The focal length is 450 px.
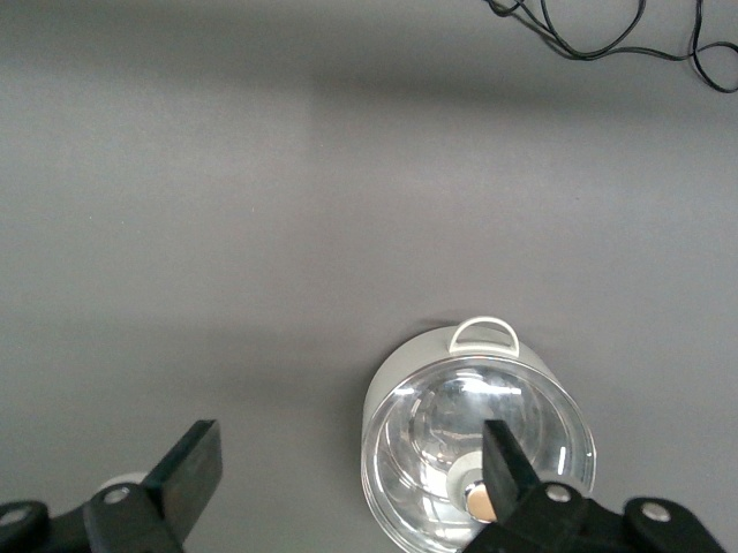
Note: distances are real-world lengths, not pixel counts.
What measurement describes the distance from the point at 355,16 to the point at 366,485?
0.534 m

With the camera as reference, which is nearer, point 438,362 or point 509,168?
point 438,362

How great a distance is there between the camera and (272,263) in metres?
0.573

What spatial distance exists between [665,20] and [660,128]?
0.405ft

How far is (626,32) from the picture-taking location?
1.715ft

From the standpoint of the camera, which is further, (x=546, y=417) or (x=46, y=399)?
(x=46, y=399)

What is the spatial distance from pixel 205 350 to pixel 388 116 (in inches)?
15.07

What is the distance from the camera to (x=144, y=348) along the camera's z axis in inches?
23.38

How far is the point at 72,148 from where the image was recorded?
56.3cm

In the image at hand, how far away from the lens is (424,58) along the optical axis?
53.5cm

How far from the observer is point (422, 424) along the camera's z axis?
55.9 cm

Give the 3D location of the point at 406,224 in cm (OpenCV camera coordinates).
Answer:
(4.3, -6.8, 56.0)

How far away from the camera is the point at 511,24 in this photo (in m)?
0.527

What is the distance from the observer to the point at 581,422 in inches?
17.44

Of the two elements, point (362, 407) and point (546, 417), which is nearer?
point (546, 417)

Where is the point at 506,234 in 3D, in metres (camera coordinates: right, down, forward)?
(0.168, -0.055, 0.558)

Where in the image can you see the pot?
(474, 444)

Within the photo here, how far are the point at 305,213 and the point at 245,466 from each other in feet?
1.167
